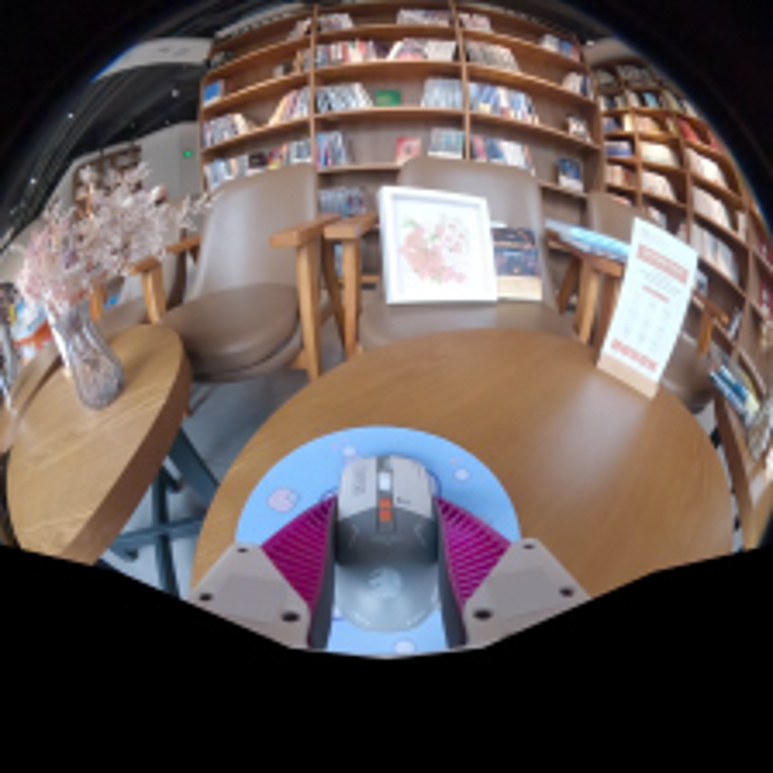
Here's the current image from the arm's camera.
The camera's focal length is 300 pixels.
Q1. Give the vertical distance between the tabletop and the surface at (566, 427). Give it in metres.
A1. It's 0.000m up.

